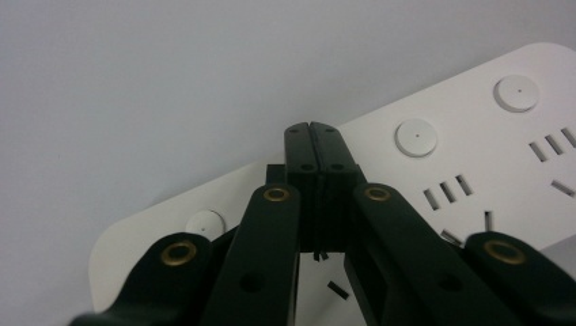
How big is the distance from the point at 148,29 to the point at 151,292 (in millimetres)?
174

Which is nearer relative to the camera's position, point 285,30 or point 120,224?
point 120,224

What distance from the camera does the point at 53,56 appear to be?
178 mm

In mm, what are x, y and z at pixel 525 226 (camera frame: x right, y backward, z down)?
(79, -98, 21)

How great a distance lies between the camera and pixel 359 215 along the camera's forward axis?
0.072m

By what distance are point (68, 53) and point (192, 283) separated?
0.631 feet

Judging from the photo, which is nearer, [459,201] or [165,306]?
[165,306]

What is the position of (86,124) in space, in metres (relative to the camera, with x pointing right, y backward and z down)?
(-0.112, -0.162, -0.022)

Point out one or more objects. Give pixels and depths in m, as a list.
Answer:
- strip (448, 156): 0.107 m

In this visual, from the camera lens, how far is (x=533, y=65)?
114 millimetres

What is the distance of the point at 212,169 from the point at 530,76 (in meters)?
0.141

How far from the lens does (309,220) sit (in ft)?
0.273

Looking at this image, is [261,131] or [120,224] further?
[261,131]

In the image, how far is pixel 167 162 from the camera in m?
0.151

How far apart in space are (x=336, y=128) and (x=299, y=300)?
63 millimetres

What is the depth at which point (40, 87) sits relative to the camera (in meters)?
0.172

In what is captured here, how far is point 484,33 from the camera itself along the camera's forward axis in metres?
0.155

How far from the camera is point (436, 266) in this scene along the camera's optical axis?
0.053m
